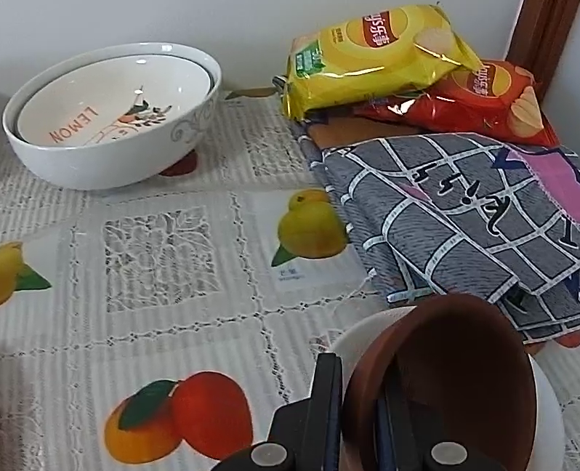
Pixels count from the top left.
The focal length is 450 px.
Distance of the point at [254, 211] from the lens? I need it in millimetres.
333mm.
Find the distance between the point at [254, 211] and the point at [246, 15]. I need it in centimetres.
25cm.
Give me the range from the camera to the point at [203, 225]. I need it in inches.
13in.
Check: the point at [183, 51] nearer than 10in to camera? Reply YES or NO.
NO.
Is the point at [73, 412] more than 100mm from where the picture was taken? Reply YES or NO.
YES.
